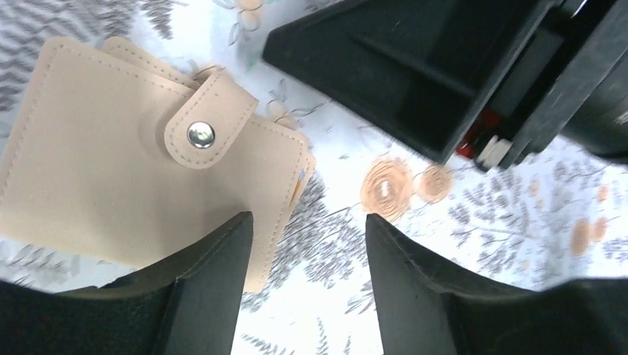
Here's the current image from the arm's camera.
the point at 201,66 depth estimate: 0.15 metres
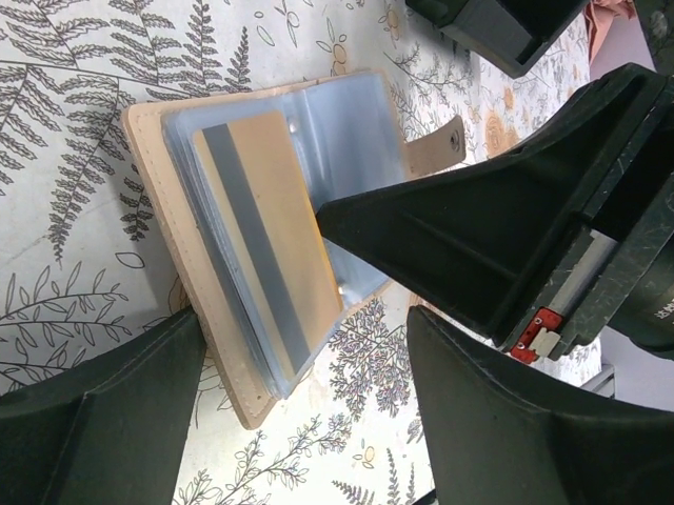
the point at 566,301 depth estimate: 0.15 metres
